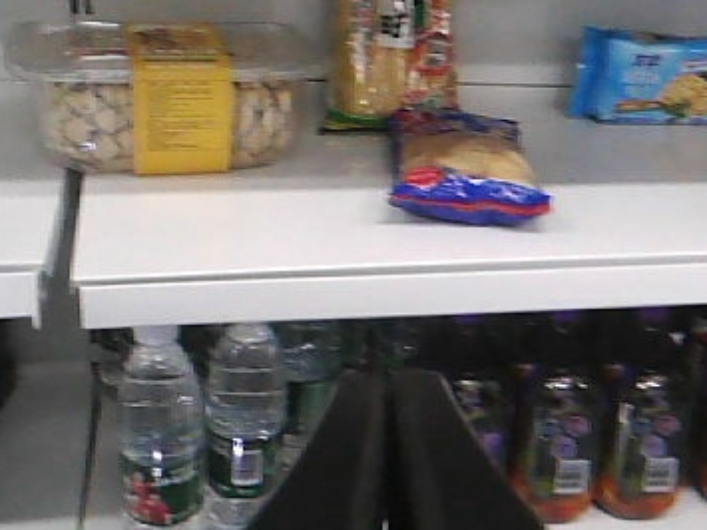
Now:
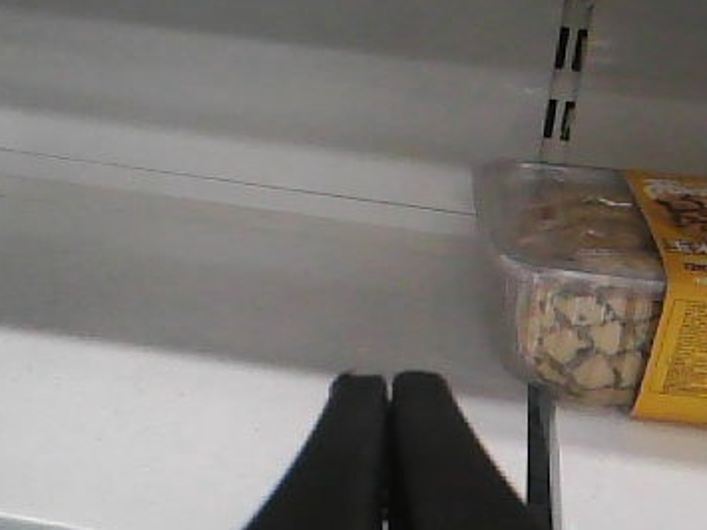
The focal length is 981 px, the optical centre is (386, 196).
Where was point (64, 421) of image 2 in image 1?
out of view
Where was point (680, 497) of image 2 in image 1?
[159, 205]
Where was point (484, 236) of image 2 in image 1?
[10, 63]
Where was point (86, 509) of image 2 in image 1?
out of view
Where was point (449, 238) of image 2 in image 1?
[10, 100]
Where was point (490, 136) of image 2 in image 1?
[29, 16]
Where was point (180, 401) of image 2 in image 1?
out of view
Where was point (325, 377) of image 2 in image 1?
out of view
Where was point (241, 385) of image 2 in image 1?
out of view
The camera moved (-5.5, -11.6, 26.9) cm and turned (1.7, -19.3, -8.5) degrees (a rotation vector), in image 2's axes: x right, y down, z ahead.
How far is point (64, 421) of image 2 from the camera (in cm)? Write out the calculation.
In image 1: out of view, so can't triangulate
Estimated depth ~ 47.0 cm
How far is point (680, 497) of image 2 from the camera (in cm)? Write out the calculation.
In image 1: (159, 205)
Lens distortion: small
Without the rotation = (159, 205) rotated by (-1.7, 19.3, 8.5) degrees = (492, 225)
Shift in y = 225 - 497 = -272 px
Pixels from centre = 225 - 196 = 29 px
Depth = (focal length * move down - pixels from centre * move ahead) / shift = (981 * (-11.6) - 29 * 26.9) / (-272) = (-11379.6 - 780.1) / (-272) = -12159.7 / (-272) = 44.7 cm
